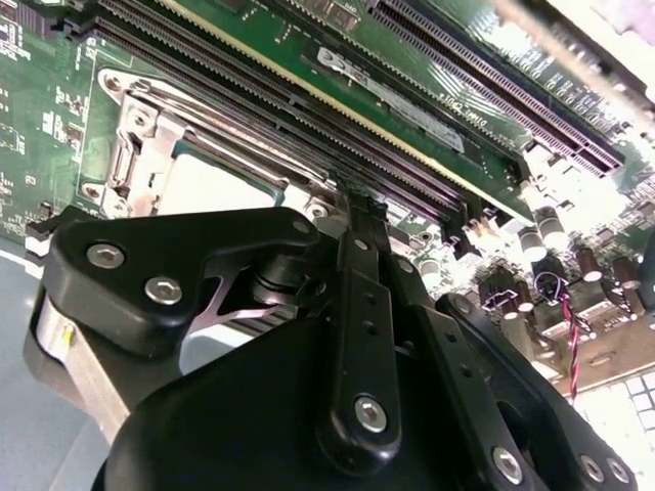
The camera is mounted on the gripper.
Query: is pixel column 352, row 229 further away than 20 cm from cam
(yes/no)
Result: No
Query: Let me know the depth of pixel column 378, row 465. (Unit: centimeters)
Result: That's 5.9 cm.
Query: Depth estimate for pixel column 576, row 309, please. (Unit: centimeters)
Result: 16.6 cm.
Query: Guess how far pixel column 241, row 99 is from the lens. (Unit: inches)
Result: It's about 5.0 in away.
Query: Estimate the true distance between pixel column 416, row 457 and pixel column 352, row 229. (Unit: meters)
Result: Best guess: 0.074 m.
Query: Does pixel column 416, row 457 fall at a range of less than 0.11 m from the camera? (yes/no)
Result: Yes
